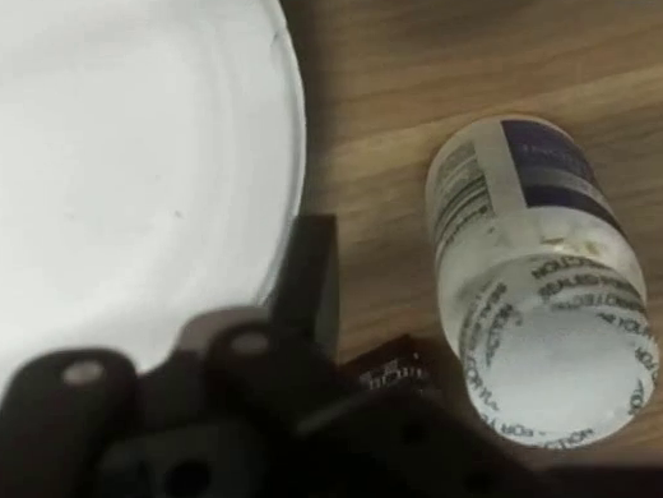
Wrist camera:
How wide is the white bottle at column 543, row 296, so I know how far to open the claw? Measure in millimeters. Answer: 44 mm
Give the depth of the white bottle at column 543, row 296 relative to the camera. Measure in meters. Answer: 0.187 m
